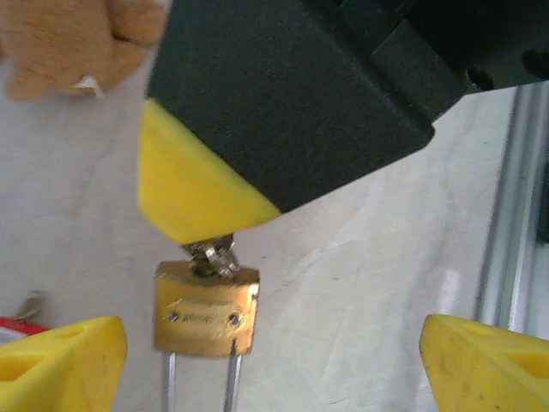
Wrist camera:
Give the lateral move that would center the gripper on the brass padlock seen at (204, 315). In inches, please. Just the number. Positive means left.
+0.8
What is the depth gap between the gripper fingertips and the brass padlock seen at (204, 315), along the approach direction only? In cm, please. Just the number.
0.6
